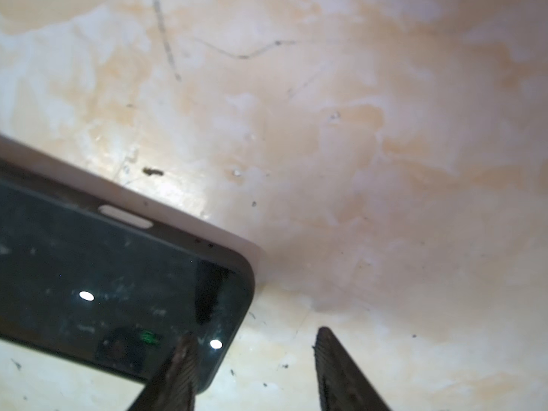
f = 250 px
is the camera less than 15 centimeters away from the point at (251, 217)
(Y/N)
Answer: Y.
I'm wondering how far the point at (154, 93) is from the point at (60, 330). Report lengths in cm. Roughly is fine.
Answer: 10 centimeters.
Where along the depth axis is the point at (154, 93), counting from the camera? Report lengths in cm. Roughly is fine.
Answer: 8 centimeters.
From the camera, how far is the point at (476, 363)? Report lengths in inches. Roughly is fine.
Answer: 5 inches.
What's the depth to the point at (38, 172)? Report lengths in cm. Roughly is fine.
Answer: 9 centimeters.
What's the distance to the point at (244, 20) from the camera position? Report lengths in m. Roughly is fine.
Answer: 0.07 meters.
